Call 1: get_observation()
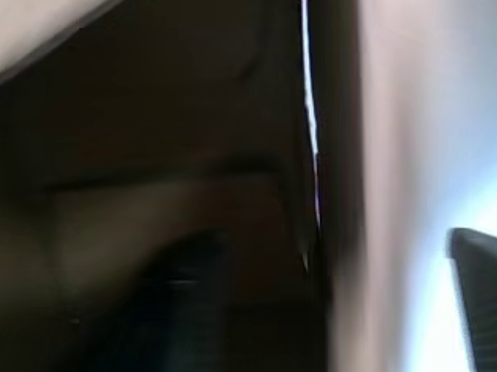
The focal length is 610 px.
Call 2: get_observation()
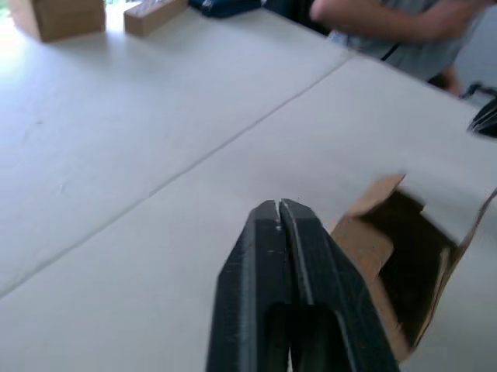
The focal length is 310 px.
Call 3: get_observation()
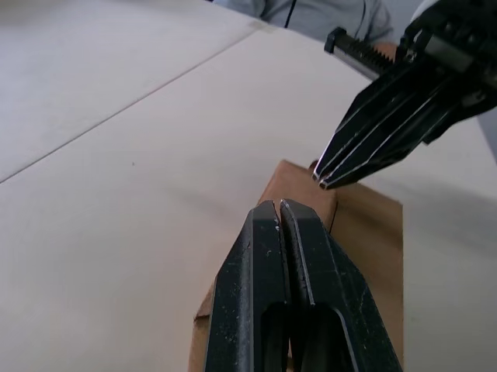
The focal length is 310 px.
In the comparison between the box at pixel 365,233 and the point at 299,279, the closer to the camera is the point at 299,279.
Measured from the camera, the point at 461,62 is 118 mm away.
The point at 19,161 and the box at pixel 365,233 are 225 mm apart.
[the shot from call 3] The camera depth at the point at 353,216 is 132 mm.
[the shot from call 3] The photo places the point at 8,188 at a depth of 191 mm.
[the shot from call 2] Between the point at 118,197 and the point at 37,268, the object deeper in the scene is the point at 118,197.
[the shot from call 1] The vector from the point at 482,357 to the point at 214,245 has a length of 40 mm.
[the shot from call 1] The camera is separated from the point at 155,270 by 80 mm.
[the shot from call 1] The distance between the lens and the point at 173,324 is 72 mm.
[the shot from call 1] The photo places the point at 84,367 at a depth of 65 mm.
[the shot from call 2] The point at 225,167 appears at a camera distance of 315 mm.
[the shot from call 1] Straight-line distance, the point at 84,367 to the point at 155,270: 18 mm.
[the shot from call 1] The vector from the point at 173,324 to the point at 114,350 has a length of 8 mm.
